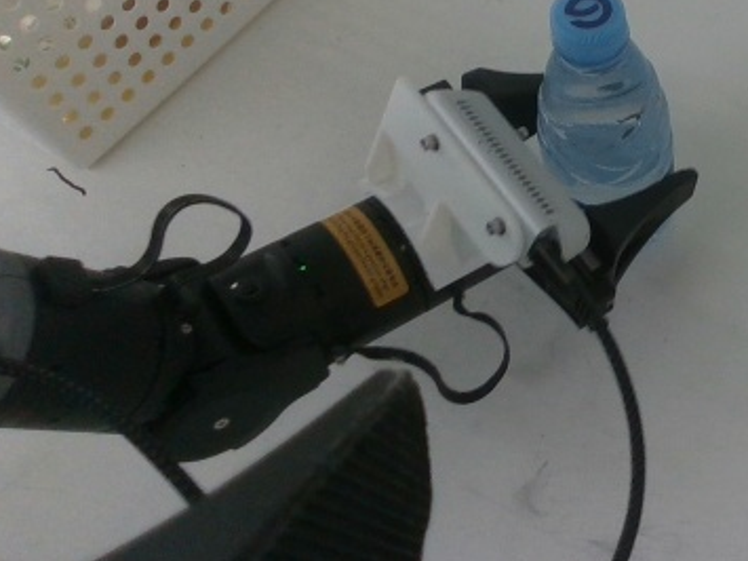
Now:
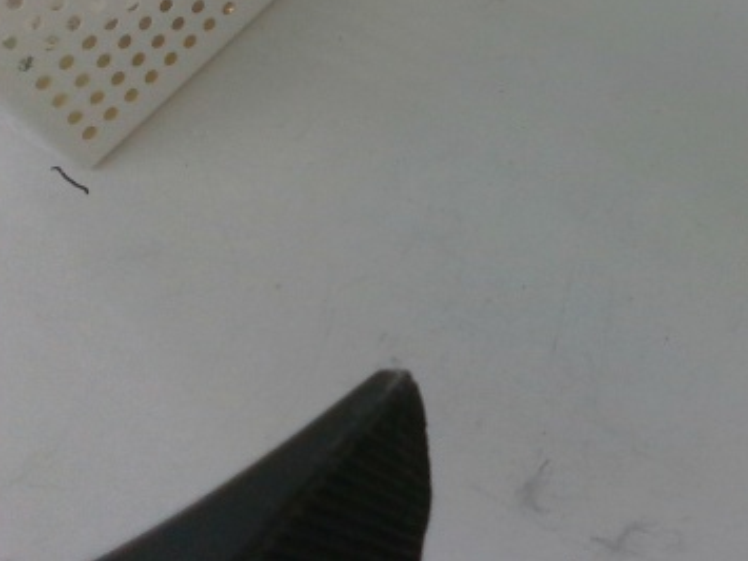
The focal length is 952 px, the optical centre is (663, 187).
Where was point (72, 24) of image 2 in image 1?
[68, 23]
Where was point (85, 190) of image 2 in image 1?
[82, 191]
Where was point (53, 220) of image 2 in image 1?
[50, 220]
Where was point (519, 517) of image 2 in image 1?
[516, 520]
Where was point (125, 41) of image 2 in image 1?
[121, 40]
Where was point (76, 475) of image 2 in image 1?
[72, 477]
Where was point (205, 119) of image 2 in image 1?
[203, 119]
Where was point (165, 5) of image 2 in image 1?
[162, 4]
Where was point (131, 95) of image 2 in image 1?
[128, 95]
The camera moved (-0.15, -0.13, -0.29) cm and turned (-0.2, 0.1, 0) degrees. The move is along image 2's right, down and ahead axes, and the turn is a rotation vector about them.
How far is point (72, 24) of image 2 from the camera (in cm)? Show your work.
Same point in image 1: (68, 23)
Lens distortion: small
Corrected for the turn = (68, 23) rotated by (0.2, -0.1, 0) degrees = (65, 19)
Parallax in x = 65 − 72 = -7 px, too small to triangulate
Estimated depth ≈ 49.7 cm
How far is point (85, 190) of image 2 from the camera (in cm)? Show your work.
Same point in image 1: (82, 191)
Lens distortion: small
Corrected for the turn = (82, 191) rotated by (0.2, -0.1, 0) degrees = (80, 188)
Parallax in x = 80 − 85 = -5 px, too small to triangulate
Estimated depth ≈ 55.0 cm
